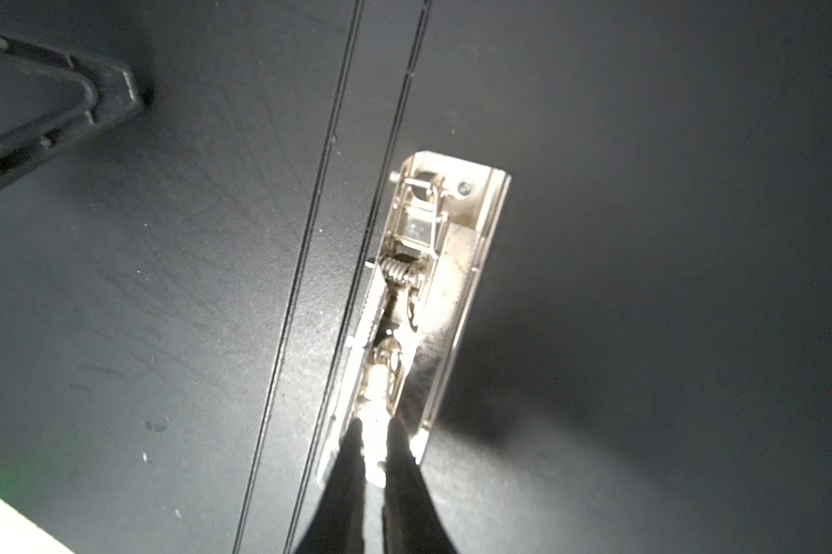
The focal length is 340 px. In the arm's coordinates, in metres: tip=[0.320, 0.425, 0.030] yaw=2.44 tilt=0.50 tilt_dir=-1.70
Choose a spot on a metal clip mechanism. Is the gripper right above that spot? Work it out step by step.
Metal clip mechanism: pixel (398, 351)
Going straight down, the gripper lands at: (384, 413)
Error right in the picture: about 0.004 m
Error up in the picture: about 0.019 m
Picture right, in the arm's axes = (cos(yaw), sin(yaw)) = (cos(2.44), sin(2.44)) = (-0.764, 0.645)
Picture up, in the arm's axes = (-sin(yaw), cos(yaw)) = (-0.645, -0.764)
Move = error right * picture right + error up * picture up = 0.004 * (-0.764, 0.645) + 0.019 * (-0.645, -0.764) = (-0.015, -0.012) m
Target = tip + move = (0.320, 0.425) + (-0.015, -0.012) = (0.305, 0.413) m
Length of the move = sqrt((-0.015)^2 + (-0.012)^2) = 0.019 m
Lined up (within 0.02 m)? 0.019 < 0.02, so yes
